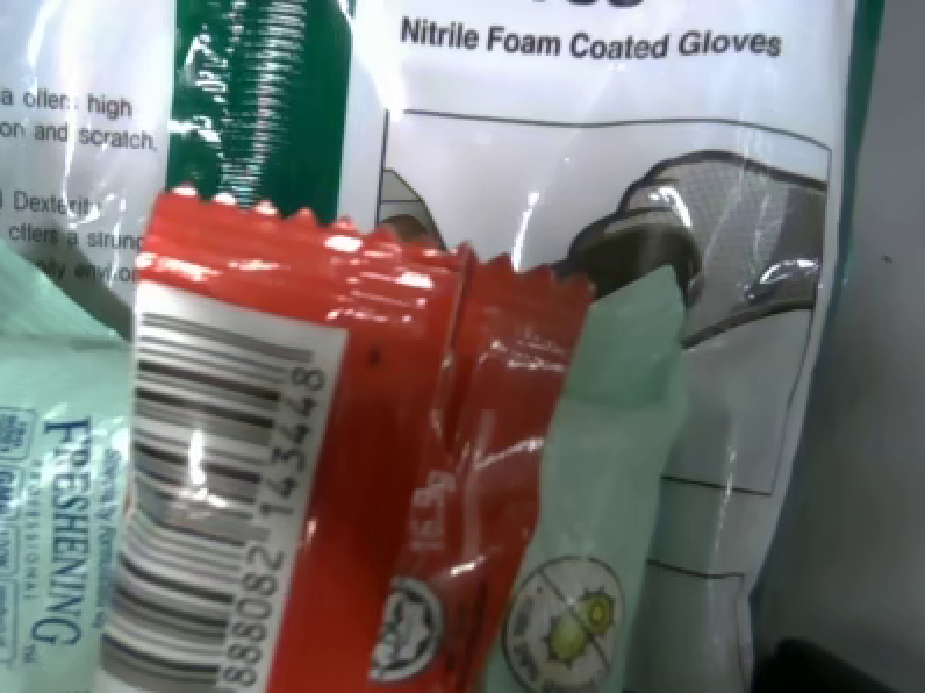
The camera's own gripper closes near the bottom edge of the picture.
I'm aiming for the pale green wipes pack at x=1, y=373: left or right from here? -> left
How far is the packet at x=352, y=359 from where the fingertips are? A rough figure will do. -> approximately 0.06 meters
